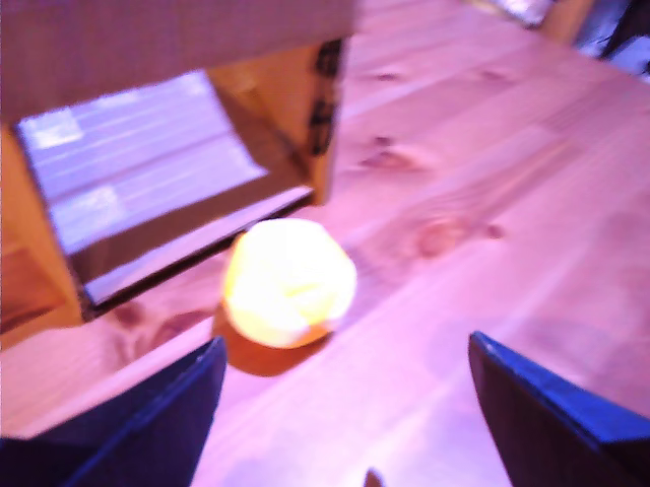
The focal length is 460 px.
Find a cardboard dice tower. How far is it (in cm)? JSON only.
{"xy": [153, 42], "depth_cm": 15.6}
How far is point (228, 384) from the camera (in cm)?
19.4
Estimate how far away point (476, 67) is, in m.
0.449
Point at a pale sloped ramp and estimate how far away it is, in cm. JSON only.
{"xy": [133, 163], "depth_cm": 26.4}
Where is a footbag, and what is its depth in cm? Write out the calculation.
Pixel: (289, 283)
Edge pixels: (273, 346), (307, 220)
Apparent span = √((307 − 273)² + (346 − 220)²) = 131 px
Physical span ≈ 5.8 cm
Distance = focal length × physical span / apparent span = 460 × 5.8 / 131 = 20.4 cm
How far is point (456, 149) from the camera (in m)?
0.341
